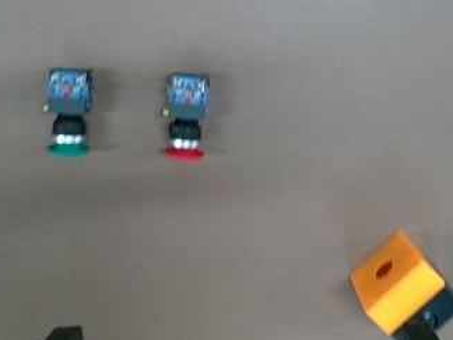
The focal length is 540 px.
Is the orange block located at (396, 280) more than 130 millimetres in width?
[A] Yes
[B] No
=> [B] No
What distance is the orange block located at (396, 280) from the camera at?
[A] 269 millimetres
[B] 497 millimetres
[C] 918 millimetres
=> [B] 497 millimetres
